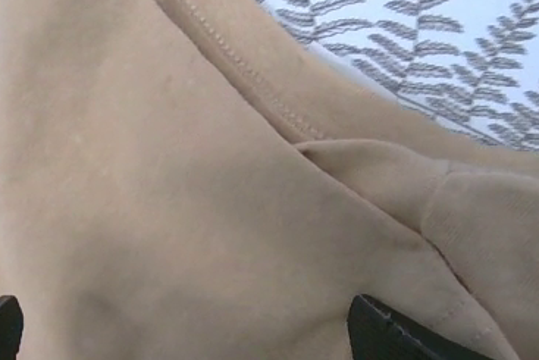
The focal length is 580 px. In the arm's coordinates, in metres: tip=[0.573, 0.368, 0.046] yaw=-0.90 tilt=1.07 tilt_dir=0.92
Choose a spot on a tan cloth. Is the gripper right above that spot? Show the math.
Tan cloth: pixel (122, 155)
Spot straight below the gripper: (203, 309)
Error right in the image ≈ -0.025 m
Error up in the image ≈ 0.046 m
Image right, in the arm's axes = (cos(yaw), sin(yaw)) = (cos(-0.90), sin(-0.90)) = (0.622, -0.783)
Image up, in the arm's axes = (-sin(yaw), cos(yaw)) = (0.783, 0.622)
Move = error right × image right + error up × image up = -0.025 × (0.622, -0.783) + 0.046 × (0.783, 0.622) = (0.020, 0.048) m
Target = tip + move = (0.573, 0.368) + (0.020, 0.048) = (0.593, 0.416) m
Distance to move = √(0.020² + 0.048²) = 0.052 m
Lined up (within 0.02 m)? 0.052 ≥ 0.02, so no
